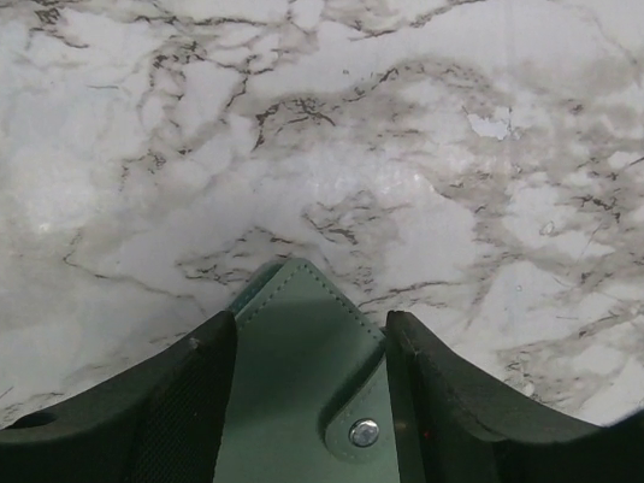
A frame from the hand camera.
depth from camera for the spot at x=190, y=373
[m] The depth is 0.100 m.
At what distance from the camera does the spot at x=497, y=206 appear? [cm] Roughly 18.2 cm.
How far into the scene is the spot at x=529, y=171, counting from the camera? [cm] The camera is 18.4 cm from the spot at x=529, y=171.
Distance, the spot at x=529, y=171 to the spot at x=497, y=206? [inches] Just about 0.7 in.
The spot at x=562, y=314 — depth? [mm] I'd estimate 194 mm.
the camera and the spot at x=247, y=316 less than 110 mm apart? no
